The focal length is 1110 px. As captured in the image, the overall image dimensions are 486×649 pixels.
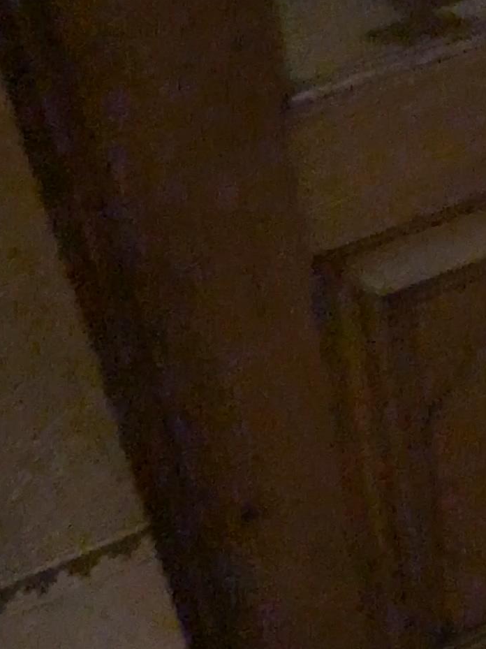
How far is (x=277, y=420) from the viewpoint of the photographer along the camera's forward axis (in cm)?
111

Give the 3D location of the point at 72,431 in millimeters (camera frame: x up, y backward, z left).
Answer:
(-228, -2393, 362)

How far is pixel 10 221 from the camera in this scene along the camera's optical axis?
3277 mm

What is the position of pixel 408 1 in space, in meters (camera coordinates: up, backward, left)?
(1.18, -4.02, -0.60)

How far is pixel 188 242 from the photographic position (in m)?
0.97

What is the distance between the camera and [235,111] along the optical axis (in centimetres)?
93

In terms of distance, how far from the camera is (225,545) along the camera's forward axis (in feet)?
3.84

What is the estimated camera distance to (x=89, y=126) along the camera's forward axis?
0.89 meters

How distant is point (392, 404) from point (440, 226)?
8.0 inches

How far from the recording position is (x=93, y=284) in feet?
3.19

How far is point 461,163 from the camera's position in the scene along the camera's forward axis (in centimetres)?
104

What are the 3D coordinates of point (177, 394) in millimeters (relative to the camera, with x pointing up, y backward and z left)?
(-66, -1052, 61)

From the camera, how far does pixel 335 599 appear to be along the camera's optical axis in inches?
50.1
